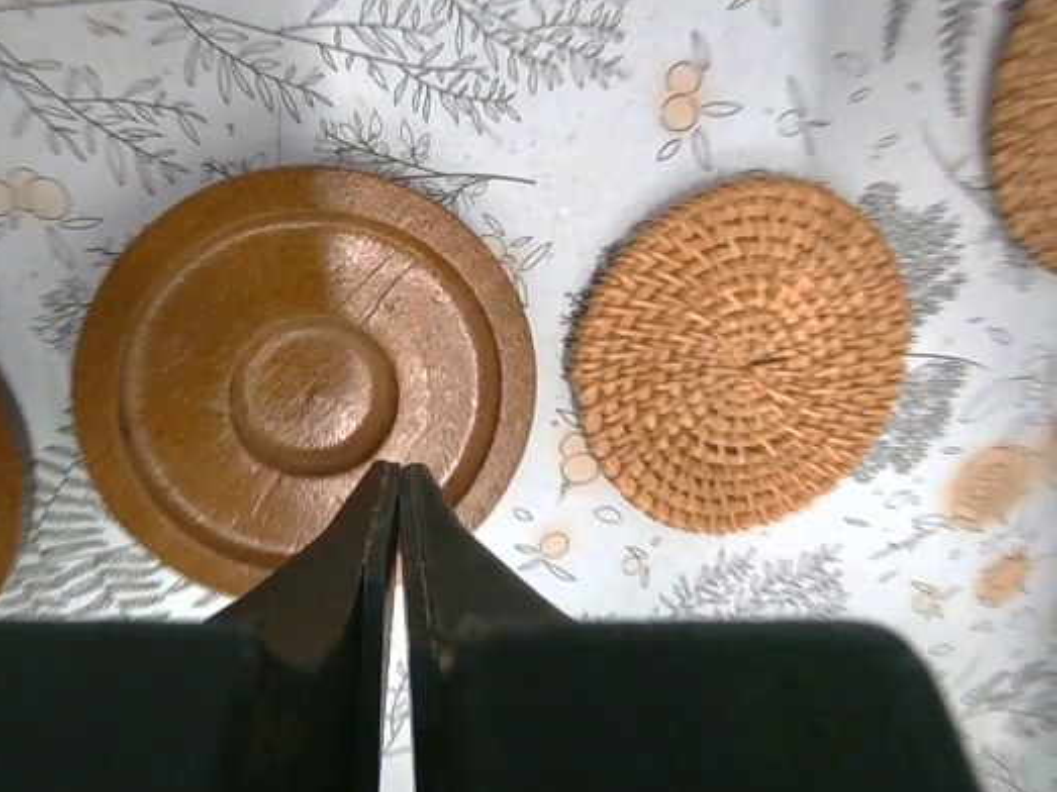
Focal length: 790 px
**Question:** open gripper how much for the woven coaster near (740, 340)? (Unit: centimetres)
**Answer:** To fit around the woven coaster near (740, 340), the fingers should spread 9.6 centimetres.

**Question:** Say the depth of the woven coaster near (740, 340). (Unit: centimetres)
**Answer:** The woven coaster near (740, 340) appears at a camera distance of 20.8 centimetres.

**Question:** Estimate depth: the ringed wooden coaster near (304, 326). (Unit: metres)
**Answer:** The camera sees the ringed wooden coaster near (304, 326) at a depth of 0.184 metres.

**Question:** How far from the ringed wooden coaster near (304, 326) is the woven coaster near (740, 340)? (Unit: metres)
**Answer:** Between the woven coaster near (740, 340) and the ringed wooden coaster near (304, 326), the distance is 0.115 metres.

